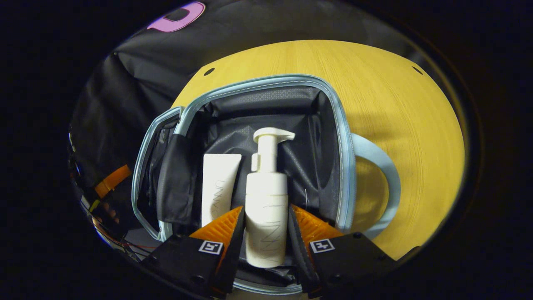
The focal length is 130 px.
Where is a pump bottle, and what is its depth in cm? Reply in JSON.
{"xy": [267, 199], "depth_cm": 11.8}
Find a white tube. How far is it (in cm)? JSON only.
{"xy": [221, 163], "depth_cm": 18.0}
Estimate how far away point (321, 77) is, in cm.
21.7
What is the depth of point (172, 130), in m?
0.276
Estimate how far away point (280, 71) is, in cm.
26.2
